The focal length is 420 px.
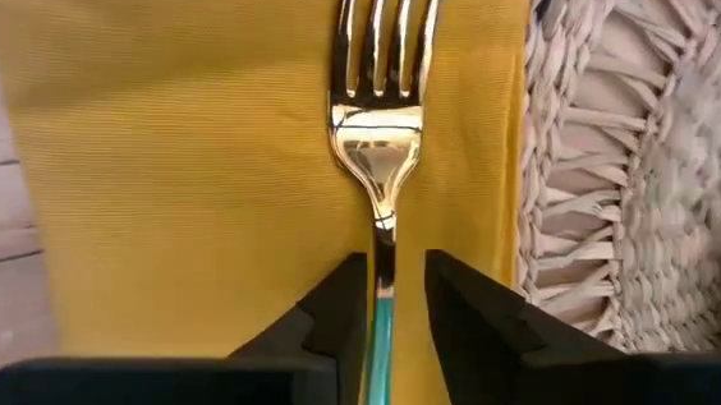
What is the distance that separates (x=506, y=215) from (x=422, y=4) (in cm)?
6.3

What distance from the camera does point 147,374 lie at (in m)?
0.034

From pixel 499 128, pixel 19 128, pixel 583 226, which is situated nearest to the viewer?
pixel 19 128

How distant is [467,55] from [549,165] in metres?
0.044

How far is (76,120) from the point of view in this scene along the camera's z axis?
8.8 centimetres

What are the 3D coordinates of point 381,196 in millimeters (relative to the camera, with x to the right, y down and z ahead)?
(5, -2, 106)

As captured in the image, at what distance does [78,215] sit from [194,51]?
0.045 metres

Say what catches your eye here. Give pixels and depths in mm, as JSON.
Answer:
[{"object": "fork", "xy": [381, 91], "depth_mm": 101}]

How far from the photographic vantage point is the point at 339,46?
9.6 cm

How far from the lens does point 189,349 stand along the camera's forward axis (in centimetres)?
10.6

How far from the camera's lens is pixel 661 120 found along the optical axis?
0.435 feet

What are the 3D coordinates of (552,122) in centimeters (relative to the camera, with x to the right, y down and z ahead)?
(5.6, -2.4, 12.1)

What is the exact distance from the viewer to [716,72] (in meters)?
0.133

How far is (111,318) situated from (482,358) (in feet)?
0.281

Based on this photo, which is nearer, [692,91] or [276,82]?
[276,82]

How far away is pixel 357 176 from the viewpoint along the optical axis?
0.106 metres

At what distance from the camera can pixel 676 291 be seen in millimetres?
155

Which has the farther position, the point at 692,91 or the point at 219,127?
the point at 692,91
